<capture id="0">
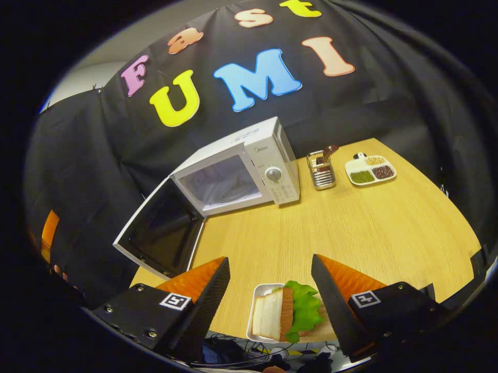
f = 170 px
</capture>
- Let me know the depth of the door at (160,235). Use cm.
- Maybe 39.1 centimeters.
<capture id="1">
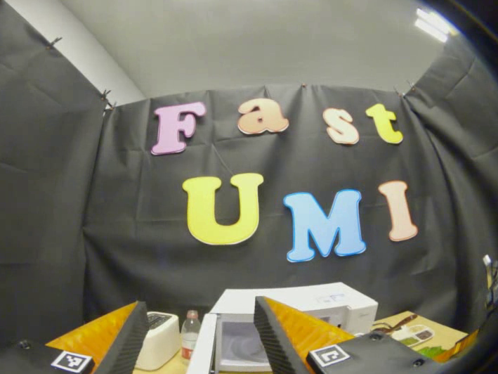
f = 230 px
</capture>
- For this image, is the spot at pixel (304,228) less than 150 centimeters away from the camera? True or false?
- true
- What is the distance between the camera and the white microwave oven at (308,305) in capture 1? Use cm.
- About 50.4 centimeters from the camera.
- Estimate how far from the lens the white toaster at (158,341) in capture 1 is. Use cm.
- About 45.9 centimeters from the camera.
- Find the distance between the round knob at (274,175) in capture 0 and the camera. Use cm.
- I'd estimate 44.1 centimeters.
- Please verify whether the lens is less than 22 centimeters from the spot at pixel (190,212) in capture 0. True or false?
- false
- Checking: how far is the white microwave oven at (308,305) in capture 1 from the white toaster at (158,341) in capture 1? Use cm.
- approx 43.7 centimeters
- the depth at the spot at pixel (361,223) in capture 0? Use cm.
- I'd estimate 31.0 centimeters.
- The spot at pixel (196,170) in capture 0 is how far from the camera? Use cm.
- Around 49.7 centimeters.
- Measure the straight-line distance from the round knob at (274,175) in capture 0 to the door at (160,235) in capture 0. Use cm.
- Roughly 36.5 centimeters in a straight line.
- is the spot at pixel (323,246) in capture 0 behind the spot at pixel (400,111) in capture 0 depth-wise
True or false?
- false
